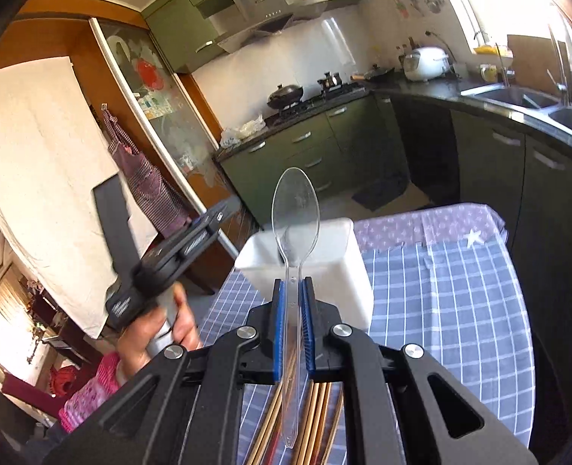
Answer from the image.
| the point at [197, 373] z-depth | 6 centimetres |
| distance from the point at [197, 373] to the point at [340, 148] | 177 centimetres |
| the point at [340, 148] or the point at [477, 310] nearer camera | the point at [477, 310] |
